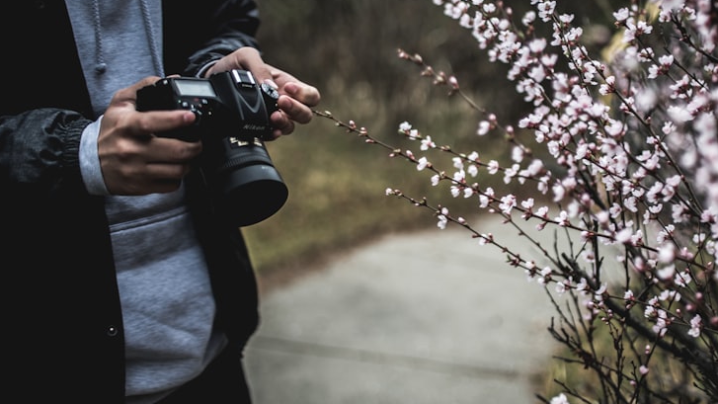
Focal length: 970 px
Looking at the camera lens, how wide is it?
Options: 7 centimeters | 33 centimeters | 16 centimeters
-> 7 centimeters
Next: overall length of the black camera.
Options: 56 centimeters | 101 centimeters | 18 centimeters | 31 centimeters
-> 18 centimeters
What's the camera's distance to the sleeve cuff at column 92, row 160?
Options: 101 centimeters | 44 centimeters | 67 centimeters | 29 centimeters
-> 101 centimeters
